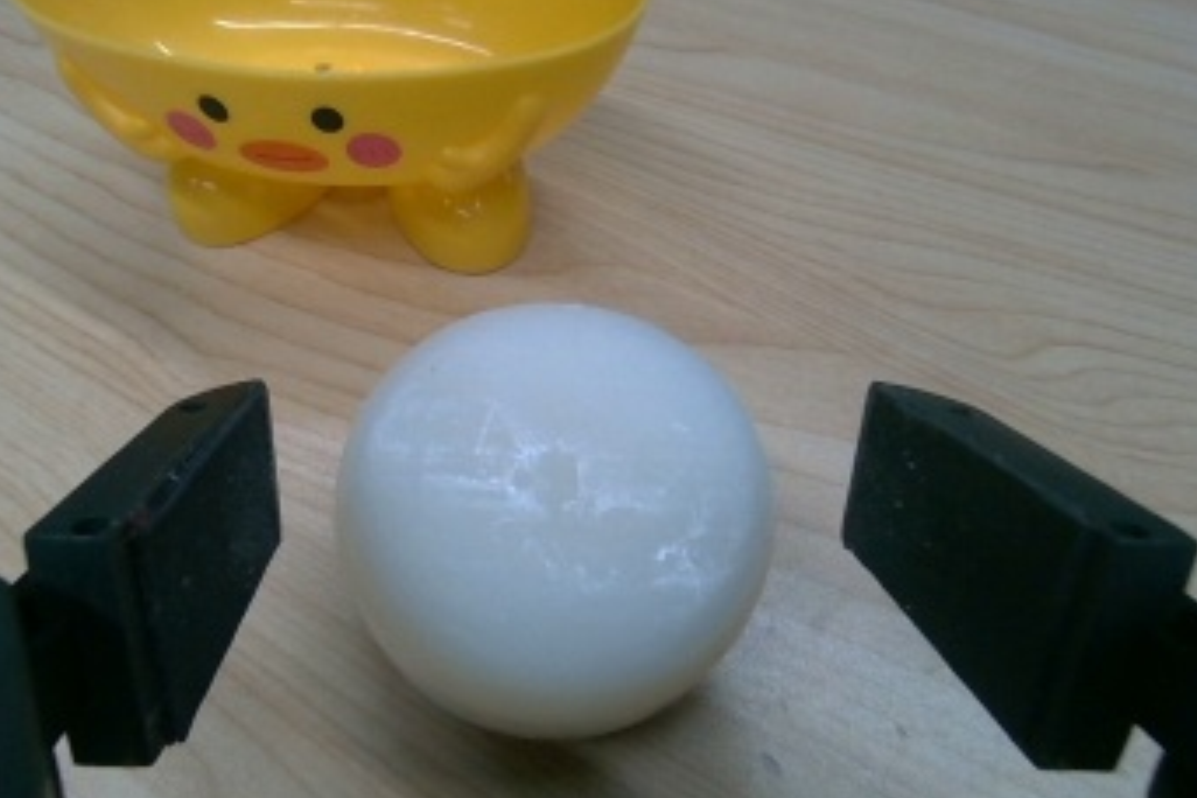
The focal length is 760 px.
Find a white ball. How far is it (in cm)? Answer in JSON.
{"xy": [554, 512], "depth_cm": 10.2}
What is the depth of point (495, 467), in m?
0.105
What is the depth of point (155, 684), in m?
0.068
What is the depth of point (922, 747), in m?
0.121
